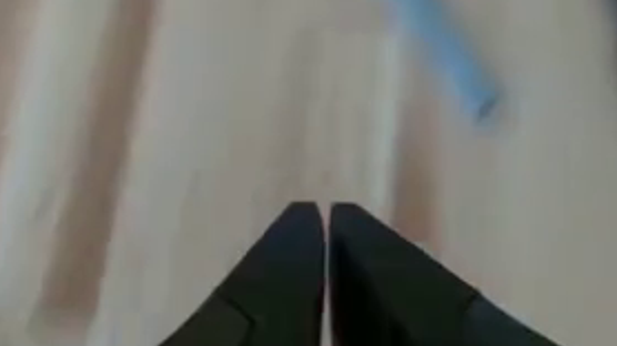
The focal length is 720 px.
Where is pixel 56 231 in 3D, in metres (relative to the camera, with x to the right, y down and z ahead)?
(-0.085, 0.020, 0.239)

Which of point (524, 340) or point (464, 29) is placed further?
point (464, 29)

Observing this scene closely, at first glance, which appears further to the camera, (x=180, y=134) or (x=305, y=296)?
(x=180, y=134)

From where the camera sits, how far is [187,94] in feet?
0.817

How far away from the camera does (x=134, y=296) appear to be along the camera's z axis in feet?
0.770

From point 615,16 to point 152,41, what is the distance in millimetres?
164

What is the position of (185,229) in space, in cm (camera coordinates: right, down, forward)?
(-4.1, 1.8, 23.9)

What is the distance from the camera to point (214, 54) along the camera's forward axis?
25.2cm

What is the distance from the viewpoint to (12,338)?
232 millimetres

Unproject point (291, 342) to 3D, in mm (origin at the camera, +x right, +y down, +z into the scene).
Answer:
(-2, 15, 66)

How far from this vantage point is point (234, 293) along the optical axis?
75 mm

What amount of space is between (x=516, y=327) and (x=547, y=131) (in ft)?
0.616

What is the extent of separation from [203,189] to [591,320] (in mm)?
130

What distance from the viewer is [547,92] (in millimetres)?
249

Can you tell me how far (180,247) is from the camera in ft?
0.781

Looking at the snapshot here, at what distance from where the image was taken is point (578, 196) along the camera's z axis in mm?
241

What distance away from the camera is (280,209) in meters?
0.241

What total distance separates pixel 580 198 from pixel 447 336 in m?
0.189

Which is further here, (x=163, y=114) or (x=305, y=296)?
(x=163, y=114)

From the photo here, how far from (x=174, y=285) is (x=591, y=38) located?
166mm

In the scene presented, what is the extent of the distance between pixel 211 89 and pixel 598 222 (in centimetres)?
13.5
